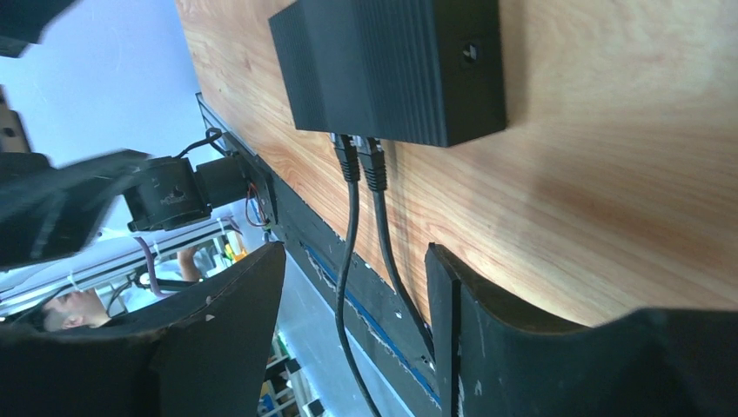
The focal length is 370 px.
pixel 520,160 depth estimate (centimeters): 13
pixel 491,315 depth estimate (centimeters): 8
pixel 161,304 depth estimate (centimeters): 9
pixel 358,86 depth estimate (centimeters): 15
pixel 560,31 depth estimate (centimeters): 10
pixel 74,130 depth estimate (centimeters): 64
